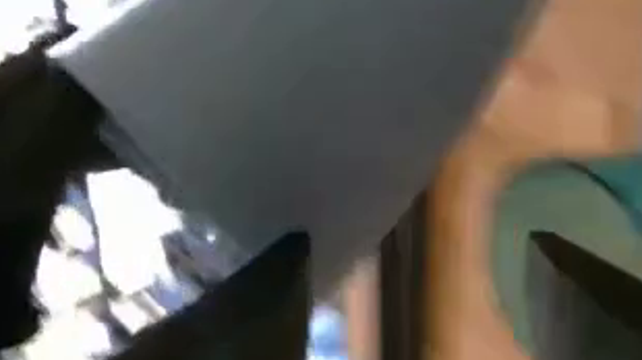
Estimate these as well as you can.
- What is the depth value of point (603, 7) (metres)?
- Close to 0.39 metres.
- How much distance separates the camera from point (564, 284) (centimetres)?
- Point (564, 284) sits about 9 centimetres away.
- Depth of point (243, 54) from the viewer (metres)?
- Close to 0.11 metres.
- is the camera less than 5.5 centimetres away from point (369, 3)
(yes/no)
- no
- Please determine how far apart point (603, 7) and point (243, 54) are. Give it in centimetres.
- About 35 centimetres.
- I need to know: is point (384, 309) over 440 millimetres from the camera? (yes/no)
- yes
